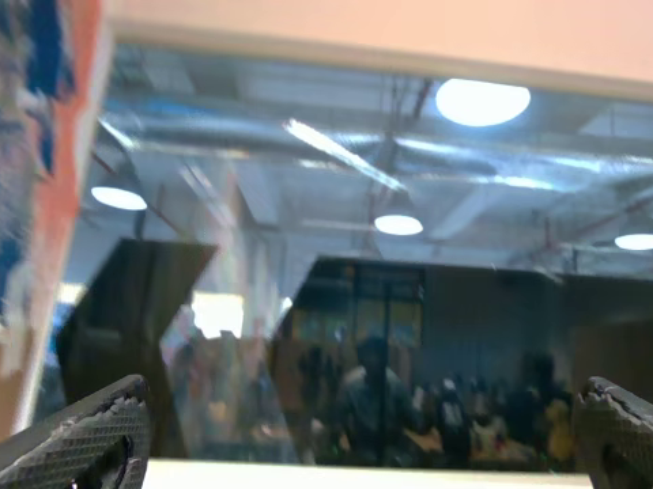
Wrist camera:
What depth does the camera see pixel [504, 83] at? 1133 mm
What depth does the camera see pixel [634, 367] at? 944 mm
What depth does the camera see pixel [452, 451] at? 885 mm
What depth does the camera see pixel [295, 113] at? 1333 mm
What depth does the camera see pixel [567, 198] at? 1335 mm
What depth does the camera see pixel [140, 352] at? 920 mm
